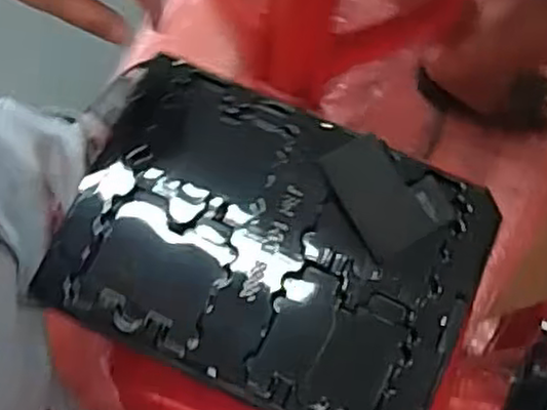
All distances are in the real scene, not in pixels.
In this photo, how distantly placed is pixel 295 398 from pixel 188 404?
0.168m

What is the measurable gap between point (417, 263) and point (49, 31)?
0.749m

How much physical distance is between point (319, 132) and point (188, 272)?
14.5 centimetres

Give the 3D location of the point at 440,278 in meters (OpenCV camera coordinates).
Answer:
(0.123, 0.054, 0.537)

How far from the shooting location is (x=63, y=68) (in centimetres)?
108.4

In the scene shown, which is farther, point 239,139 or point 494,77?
point 494,77

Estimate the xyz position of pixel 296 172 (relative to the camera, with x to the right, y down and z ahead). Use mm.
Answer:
(17, -25, 550)

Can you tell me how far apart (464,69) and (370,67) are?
15.7cm

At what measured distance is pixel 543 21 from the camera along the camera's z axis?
998 mm

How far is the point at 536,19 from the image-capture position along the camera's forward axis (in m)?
1.002

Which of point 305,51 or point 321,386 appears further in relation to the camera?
point 305,51

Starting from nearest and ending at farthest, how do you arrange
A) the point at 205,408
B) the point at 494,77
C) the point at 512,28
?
the point at 205,408, the point at 512,28, the point at 494,77

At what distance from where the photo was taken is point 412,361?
1.708ft

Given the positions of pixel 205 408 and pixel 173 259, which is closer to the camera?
pixel 173 259

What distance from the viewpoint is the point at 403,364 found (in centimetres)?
52.0

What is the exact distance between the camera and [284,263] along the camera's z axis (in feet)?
1.760

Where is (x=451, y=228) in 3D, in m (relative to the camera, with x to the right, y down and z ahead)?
(0.132, 0.017, 0.545)

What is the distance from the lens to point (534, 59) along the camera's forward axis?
105.5cm

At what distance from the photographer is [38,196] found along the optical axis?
2.131 feet

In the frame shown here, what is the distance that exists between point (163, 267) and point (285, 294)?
93mm

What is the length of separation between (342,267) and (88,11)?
25.2 cm

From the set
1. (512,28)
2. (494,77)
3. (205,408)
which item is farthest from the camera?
(494,77)

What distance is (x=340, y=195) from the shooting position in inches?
21.42
